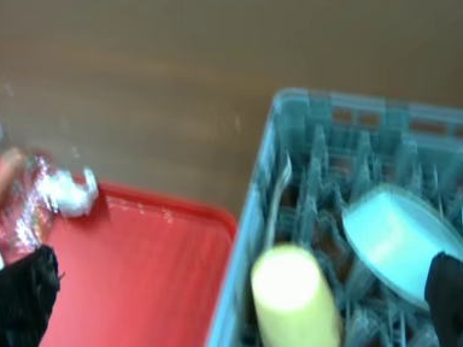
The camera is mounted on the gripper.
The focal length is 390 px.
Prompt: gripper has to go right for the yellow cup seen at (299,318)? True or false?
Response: true

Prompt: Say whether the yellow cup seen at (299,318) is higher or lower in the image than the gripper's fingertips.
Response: lower

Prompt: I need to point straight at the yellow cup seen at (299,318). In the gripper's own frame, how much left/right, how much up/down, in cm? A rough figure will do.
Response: right: 4, then down: 19

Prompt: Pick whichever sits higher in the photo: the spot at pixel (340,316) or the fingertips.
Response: the fingertips

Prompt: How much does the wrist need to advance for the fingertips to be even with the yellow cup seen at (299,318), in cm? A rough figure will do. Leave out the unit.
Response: 14

